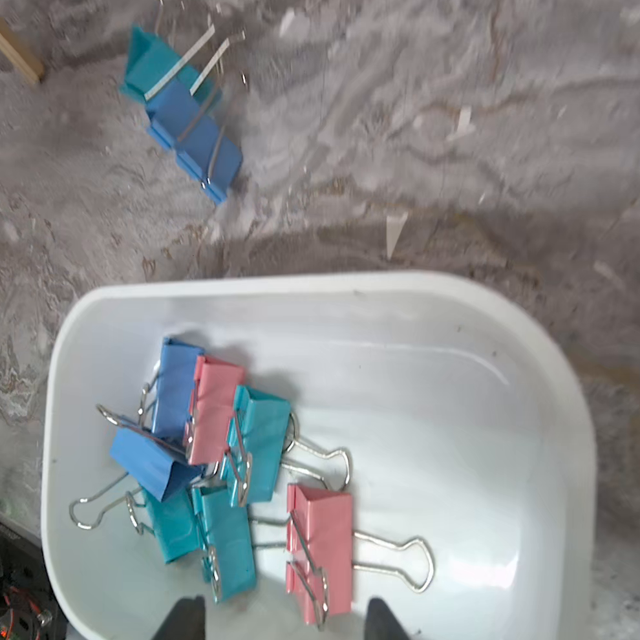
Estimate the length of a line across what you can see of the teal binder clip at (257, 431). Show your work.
True size ≈ 5.5 cm
Edges: (245, 504), (265, 392)
Size in pixels = √((265 - 245)² + (504 - 392)²) = 114 px
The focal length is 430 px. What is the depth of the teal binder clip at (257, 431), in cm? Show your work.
Distance from the camera = focal length · true size / size in pixels = 430 · 5.5 / 114 = 20.7 cm
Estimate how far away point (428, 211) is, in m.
0.195
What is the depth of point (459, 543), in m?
0.182
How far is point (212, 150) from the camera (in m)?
0.236
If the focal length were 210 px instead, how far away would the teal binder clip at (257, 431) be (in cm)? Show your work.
Distance from the camera = focal length · true size / size in pixels = 210 · 5.5 / 114 = 10.1 cm
